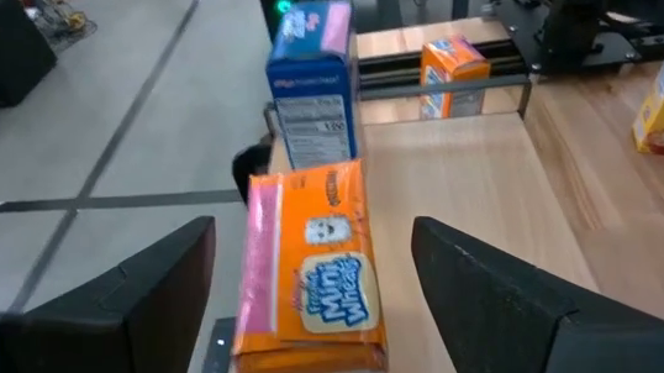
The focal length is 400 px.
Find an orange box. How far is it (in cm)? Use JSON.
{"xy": [309, 341], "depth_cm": 10.2}
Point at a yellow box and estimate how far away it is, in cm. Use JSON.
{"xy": [654, 124], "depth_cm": 40.4}
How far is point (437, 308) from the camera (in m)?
0.093
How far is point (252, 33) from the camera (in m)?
2.801
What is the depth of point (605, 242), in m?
0.371
